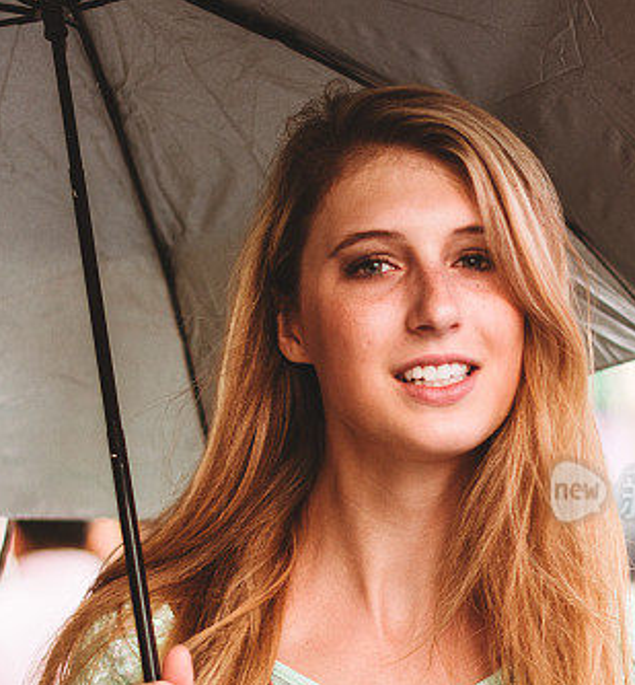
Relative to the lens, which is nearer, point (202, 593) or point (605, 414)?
point (202, 593)

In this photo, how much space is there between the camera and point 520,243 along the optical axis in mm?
2157

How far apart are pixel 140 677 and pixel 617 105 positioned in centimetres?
96

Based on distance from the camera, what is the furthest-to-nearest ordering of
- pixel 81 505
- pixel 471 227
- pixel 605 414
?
pixel 605 414 > pixel 81 505 > pixel 471 227

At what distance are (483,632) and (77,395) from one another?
27.5 inches

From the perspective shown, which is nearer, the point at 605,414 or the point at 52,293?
the point at 52,293

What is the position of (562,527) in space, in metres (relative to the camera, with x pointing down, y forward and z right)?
(0.23, 2.26, 0.30)

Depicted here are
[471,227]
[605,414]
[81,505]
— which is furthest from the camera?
[605,414]

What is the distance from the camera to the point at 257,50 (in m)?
2.48

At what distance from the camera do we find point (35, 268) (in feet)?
8.29

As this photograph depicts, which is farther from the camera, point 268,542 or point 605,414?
point 605,414

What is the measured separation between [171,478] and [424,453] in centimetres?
63

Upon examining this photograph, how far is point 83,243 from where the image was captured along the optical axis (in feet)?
7.08

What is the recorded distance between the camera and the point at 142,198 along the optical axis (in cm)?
256

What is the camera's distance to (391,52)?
249 centimetres

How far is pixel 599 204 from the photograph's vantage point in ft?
8.24

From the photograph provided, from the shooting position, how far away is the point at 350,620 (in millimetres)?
2214

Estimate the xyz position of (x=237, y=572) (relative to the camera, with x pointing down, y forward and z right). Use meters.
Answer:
(0.28, 2.23, -0.10)

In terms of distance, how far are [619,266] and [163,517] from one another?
2.33 ft

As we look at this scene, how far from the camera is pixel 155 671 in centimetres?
191

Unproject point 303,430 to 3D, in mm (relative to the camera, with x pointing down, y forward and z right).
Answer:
(116, 2427, -19)

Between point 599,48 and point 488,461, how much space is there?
0.54m

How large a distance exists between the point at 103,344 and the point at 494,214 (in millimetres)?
476
